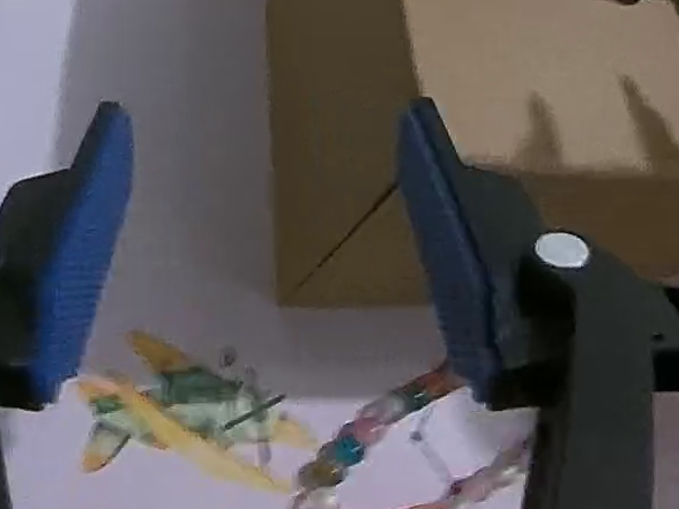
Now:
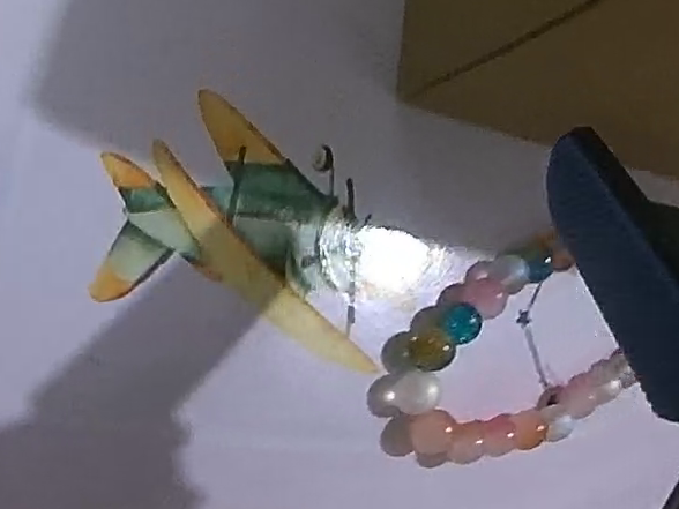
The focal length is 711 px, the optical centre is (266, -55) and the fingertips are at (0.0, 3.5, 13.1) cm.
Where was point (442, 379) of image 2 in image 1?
[339, 491]
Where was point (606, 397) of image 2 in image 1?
[502, 483]
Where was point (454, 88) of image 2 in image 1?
[315, 284]
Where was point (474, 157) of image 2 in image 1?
[344, 333]
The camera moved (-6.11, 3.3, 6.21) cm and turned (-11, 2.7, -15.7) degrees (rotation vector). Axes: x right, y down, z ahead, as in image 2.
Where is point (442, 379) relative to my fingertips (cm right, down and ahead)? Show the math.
In image 1: (339, 491)
Lens distortion: too large to triangulate
Estimated depth ≈ 12.8 cm
Right of the camera ≈ 3.7 cm
Down from the camera ≈ 9.3 cm
Offset = (right, down, depth) - fingertips = (3.7, 9.3, 12.8) - (0.0, 3.5, 13.1) = (3.7, 5.8, -0.3) cm
If I closed now, would that point be between the fingertips? no
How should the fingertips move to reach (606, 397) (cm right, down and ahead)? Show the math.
In image 1: (502, 483)
Lens distortion: too large to triangulate
Estimated depth ≈ 14.2 cm
Right of the camera ≈ 8.9 cm
Down from the camera ≈ 11.8 cm
Offset = (right, down, depth) - fingertips = (8.9, 11.8, 14.2) - (0.0, 3.5, 13.1) = (8.9, 8.3, 1.1) cm
If I closed now, would that point be between the fingertips? no
